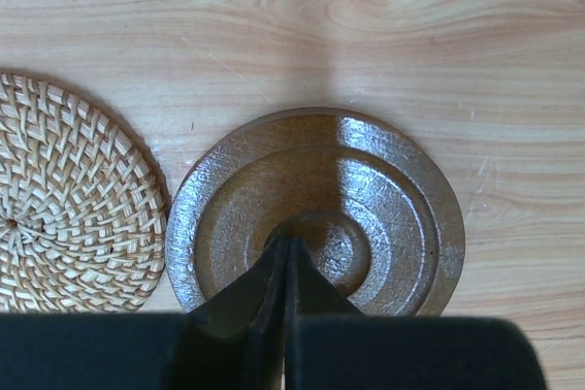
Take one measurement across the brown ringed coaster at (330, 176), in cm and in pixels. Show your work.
Real size ~ 10.5 cm
Opposite edges: (172, 207), (460, 214)
Apparent size = sqrt((460 - 172)**2 + (214 - 207)**2) = 288 px
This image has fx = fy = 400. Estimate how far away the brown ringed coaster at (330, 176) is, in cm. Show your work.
Distance from the camera = focal length * real size / apparent size = 400 * 10.5 / 288 = 14.6 cm
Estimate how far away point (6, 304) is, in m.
0.159
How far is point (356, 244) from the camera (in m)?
0.148
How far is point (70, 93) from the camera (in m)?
0.133
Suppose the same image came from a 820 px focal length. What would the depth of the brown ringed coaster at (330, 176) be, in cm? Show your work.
Distance from the camera = focal length * real size / apparent size = 820 * 10.5 / 288 = 29.9 cm
